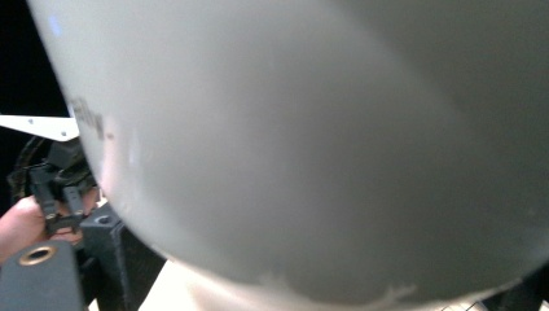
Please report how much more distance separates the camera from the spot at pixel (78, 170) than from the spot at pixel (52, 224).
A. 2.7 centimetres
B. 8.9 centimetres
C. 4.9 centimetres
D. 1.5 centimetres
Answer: C
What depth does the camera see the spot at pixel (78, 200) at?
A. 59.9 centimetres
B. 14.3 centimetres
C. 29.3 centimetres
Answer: C
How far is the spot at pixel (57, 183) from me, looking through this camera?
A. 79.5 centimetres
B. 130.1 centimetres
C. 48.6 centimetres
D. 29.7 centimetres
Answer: D
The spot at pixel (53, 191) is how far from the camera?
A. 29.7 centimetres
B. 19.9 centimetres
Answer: A
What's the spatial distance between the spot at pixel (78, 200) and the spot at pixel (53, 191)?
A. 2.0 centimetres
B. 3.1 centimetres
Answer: B
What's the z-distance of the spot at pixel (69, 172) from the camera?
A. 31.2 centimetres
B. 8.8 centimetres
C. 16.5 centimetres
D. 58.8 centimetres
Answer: A
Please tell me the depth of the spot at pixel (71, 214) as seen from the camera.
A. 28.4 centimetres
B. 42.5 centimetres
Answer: A
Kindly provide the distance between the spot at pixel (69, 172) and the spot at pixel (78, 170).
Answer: 1.2 centimetres
